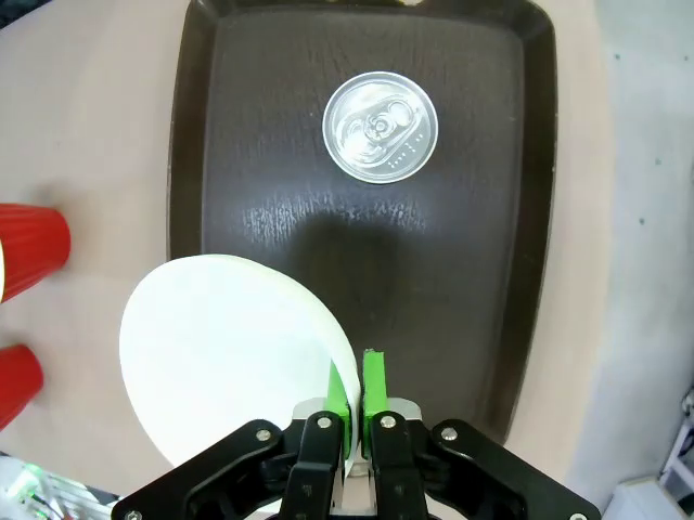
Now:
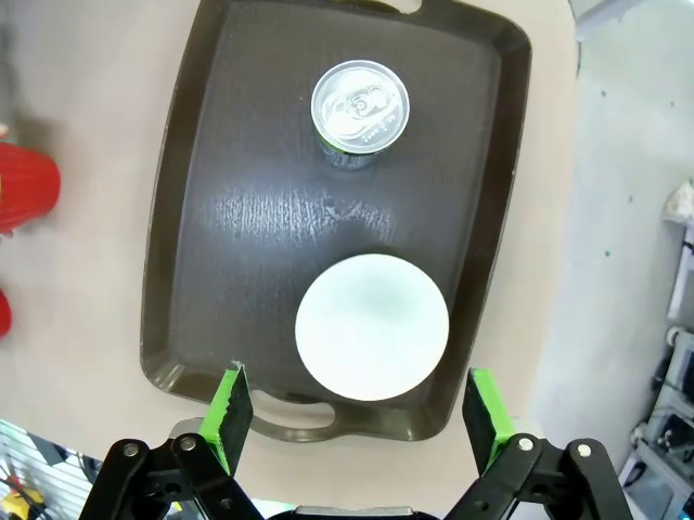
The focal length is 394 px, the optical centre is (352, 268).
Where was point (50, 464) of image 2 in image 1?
[102, 503]
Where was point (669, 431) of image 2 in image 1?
out of view
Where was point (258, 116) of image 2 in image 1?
[267, 140]
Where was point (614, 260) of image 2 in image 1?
[650, 227]
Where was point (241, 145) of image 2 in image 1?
[253, 175]
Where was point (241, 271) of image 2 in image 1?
hidden
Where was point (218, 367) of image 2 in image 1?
hidden
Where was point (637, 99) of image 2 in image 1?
[651, 57]
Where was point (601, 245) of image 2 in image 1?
[637, 212]
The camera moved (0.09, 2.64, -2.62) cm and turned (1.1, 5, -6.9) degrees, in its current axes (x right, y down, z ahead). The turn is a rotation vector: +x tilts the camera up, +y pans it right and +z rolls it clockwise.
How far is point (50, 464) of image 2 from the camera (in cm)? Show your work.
Match in image 1: (102, 503)
Lens distortion: too large to triangulate
Estimated depth ≈ 52.7 cm
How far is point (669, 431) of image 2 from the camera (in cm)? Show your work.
Match in image 1: out of view, so can't triangulate
Estimated depth ≈ 121.9 cm
